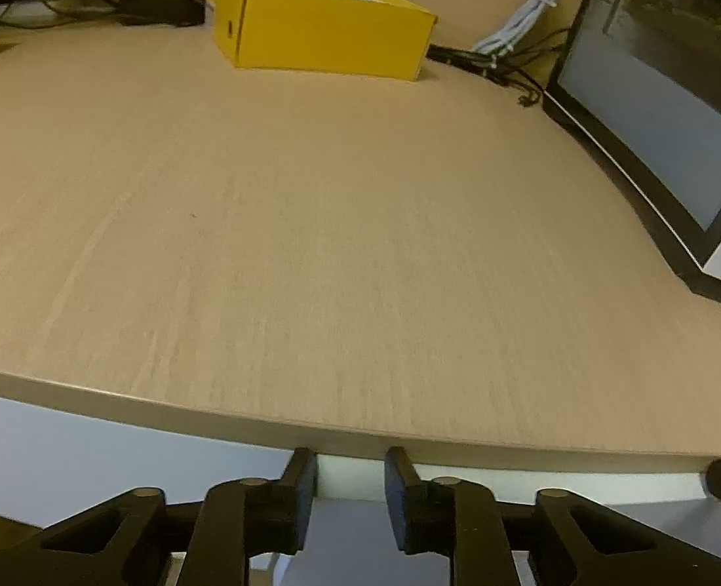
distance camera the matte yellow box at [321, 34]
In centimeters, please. 37.7 cm
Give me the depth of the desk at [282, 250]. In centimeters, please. 20.4 cm
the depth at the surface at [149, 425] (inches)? 5.6 in
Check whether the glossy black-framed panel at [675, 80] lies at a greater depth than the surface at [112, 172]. yes
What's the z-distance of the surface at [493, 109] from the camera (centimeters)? 45.3 cm
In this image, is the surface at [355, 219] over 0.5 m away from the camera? no
